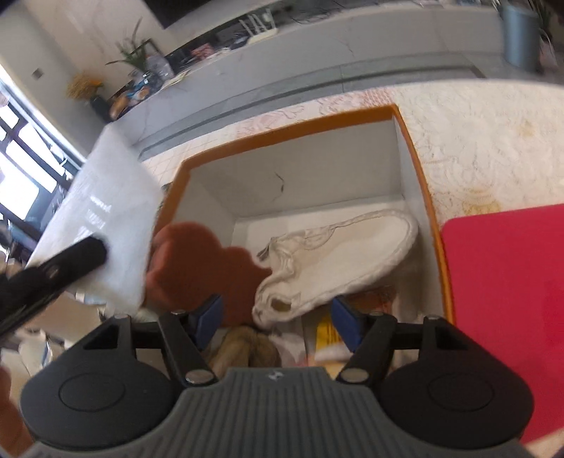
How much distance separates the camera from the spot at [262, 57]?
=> 1307 mm.
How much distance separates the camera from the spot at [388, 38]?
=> 1057 mm.
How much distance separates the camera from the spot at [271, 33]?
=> 1215 mm.
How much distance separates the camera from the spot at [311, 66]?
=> 1327 mm.
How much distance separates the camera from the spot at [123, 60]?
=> 1443 mm.
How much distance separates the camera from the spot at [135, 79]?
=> 1622 mm.
